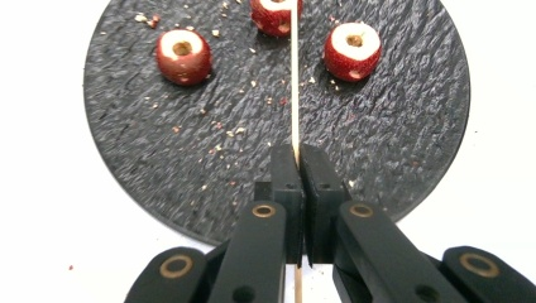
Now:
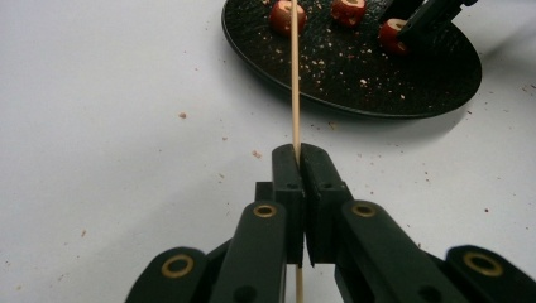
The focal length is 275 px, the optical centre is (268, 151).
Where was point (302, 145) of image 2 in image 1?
on the gripper
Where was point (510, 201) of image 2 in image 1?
out of view
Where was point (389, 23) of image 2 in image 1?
[334, 40]
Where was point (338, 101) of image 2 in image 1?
hidden
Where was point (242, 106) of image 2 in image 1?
[143, 230]
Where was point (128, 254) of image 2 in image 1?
out of view
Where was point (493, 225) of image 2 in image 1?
out of view
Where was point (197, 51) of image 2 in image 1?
[75, 136]
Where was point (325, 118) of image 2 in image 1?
hidden
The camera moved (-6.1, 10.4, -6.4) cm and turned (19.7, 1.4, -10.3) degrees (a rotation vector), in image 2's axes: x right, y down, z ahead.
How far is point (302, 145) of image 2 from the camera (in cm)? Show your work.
Same point in image 1: it moves with the camera, so can't triangulate
Estimated depth ~ 10.7 cm
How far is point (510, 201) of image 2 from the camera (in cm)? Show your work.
Same point in image 1: out of view, so can't triangulate
Estimated depth ~ 16.2 cm
